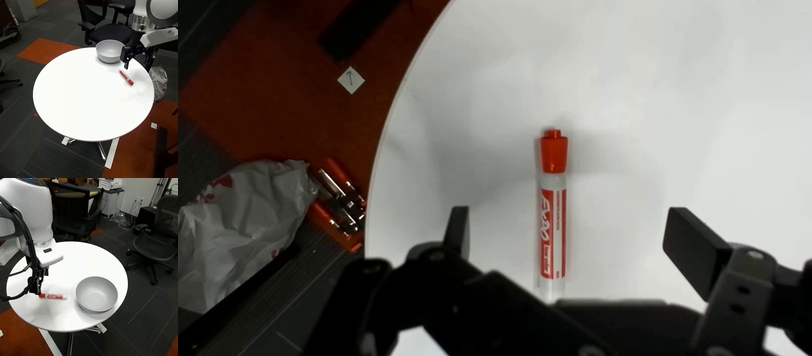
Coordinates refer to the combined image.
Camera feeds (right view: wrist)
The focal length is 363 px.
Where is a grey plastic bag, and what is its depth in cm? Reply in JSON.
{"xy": [241, 222], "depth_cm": 76.2}
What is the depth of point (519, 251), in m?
0.264
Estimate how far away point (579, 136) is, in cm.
24.3
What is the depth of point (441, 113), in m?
0.235
